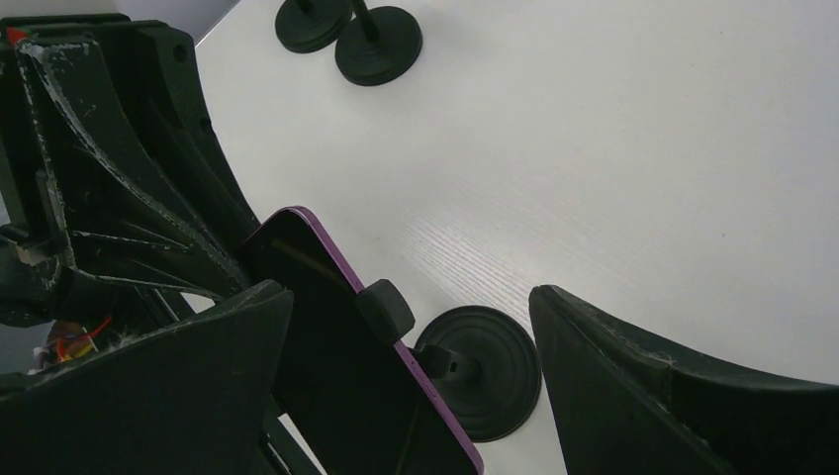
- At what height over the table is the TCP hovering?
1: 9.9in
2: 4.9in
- 1
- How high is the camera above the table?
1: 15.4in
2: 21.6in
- 1
